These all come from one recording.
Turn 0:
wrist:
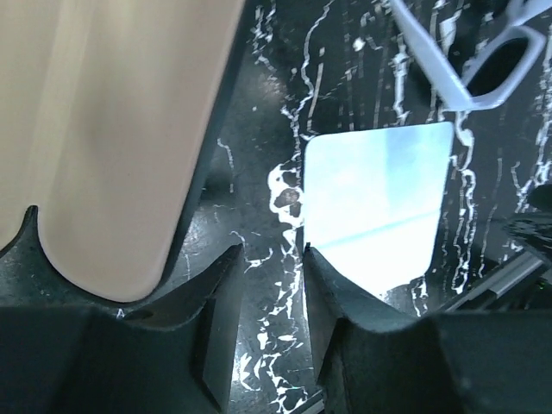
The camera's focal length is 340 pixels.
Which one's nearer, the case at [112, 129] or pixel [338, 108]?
The case at [112, 129]
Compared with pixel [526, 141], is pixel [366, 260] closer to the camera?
Yep
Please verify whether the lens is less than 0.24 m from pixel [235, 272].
Yep
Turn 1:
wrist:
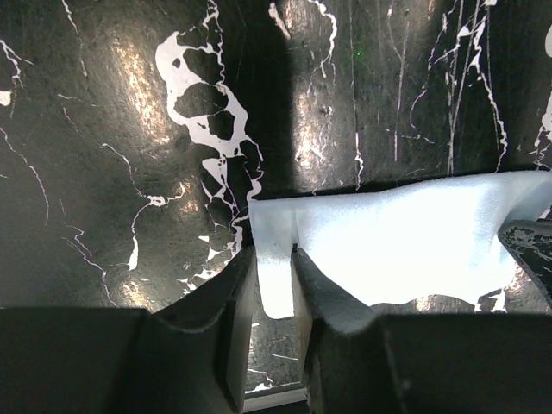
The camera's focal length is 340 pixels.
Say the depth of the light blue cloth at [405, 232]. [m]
0.150 m
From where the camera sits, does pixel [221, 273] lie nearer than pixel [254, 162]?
Yep
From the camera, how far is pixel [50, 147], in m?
0.116 m
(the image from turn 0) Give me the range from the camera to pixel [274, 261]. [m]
0.211 m
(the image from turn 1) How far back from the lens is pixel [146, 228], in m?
0.138 m
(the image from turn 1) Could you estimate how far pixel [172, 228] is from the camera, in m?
0.140 m
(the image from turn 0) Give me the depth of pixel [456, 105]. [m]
0.228 m
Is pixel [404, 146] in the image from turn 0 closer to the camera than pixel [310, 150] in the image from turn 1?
Nope
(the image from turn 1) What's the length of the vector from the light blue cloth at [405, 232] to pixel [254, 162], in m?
0.076 m
